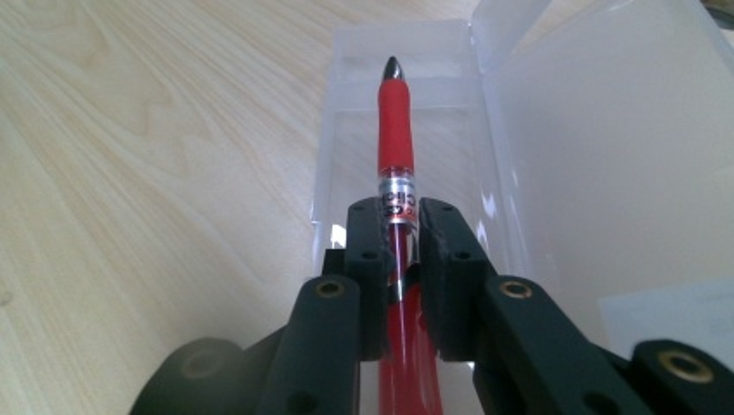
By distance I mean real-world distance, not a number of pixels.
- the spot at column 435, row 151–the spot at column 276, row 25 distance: 0.14 m
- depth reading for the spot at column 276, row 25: 0.23 m
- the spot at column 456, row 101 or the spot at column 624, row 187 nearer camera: the spot at column 624, row 187
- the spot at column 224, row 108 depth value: 0.20 m
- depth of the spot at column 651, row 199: 0.15 m
